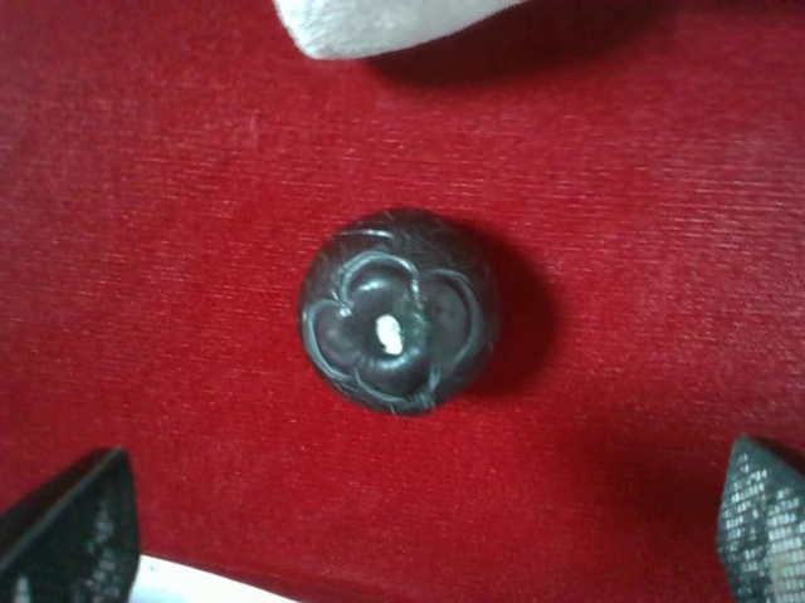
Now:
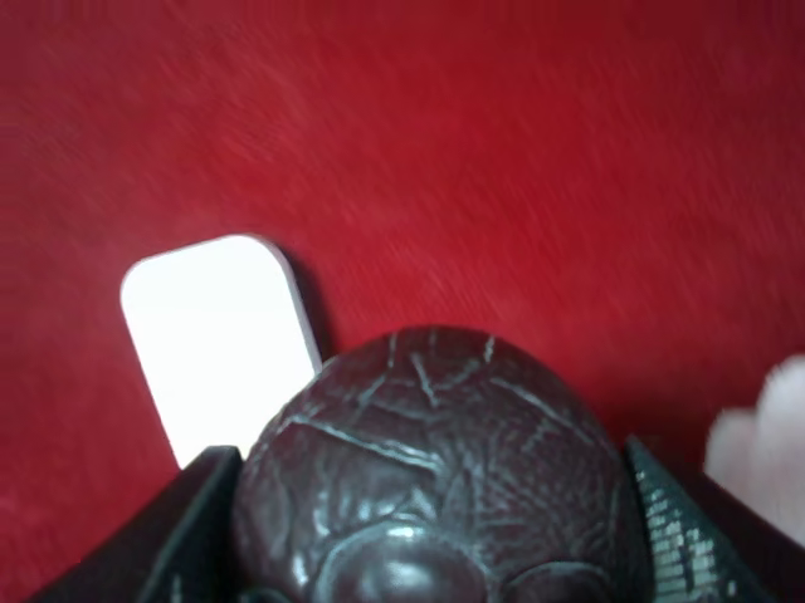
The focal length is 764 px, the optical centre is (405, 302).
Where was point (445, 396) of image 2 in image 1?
moved
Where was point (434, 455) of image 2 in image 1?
moved
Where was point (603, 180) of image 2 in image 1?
out of view
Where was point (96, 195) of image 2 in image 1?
out of view
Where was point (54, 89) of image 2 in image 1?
out of view
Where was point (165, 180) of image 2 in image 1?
out of view
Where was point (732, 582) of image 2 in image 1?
on the gripper
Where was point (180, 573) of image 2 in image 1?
on the gripper
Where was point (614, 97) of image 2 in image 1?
out of view
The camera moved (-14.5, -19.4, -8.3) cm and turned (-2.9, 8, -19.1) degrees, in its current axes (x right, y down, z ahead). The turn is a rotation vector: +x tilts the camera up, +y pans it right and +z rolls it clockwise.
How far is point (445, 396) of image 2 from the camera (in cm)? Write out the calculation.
In image 1: it moved, so can't triangulate
Depth by eye ≈ 8.9 cm
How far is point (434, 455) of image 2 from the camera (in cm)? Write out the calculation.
In image 1: it moved, so can't triangulate
Depth by eye ≈ 8.5 cm
